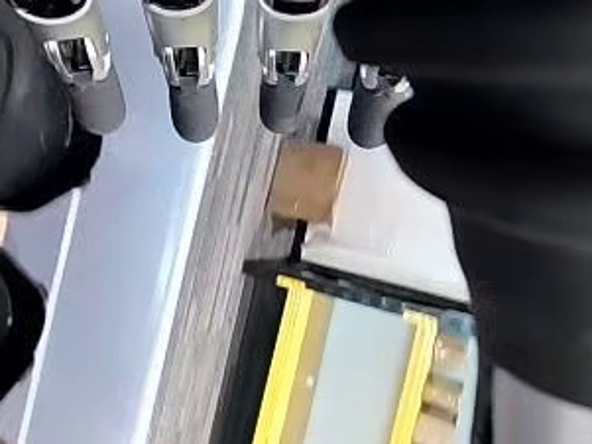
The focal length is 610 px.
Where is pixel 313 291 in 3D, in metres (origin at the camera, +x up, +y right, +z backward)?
(-0.156, 0.038, -1.374)

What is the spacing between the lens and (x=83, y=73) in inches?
5.90

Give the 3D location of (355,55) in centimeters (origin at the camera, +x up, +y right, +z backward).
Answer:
(1.9, 0.7, -7.4)

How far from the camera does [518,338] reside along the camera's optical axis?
0.211 ft

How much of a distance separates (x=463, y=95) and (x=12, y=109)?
0.415 metres

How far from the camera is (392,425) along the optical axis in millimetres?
1353

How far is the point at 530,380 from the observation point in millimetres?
65

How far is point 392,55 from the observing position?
6.7 centimetres

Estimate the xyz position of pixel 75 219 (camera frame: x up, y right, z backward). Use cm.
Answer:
(0.2, -16.3, -44.2)

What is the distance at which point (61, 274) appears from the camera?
435 millimetres

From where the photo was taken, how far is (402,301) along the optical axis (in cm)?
138.0

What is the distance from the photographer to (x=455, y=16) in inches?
2.26

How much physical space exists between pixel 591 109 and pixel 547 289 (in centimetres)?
1.7

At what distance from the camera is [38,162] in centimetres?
44.0
